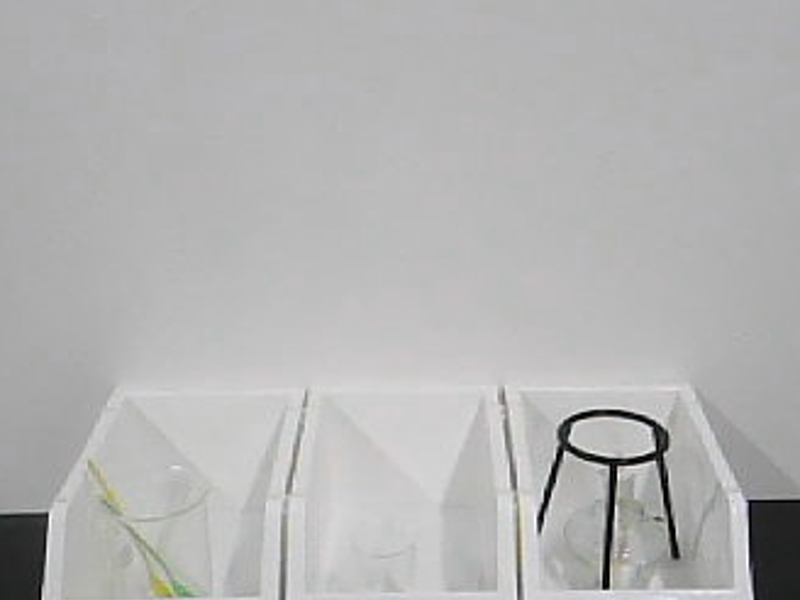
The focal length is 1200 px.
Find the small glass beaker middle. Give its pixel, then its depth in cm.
(376, 564), 91.7 cm
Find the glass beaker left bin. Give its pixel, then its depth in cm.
(145, 518), 98.6 cm
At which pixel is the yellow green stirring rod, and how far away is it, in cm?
(162, 584), 90.2 cm
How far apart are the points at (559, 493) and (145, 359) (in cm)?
35.5
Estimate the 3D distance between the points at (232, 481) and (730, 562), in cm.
41.3
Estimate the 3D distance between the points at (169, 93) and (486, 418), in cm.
34.6
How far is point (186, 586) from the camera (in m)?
0.911
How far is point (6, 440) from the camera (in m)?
0.991
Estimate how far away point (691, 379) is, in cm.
97.9
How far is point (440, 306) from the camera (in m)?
0.956
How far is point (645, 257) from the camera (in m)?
0.937
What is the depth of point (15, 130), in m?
0.888
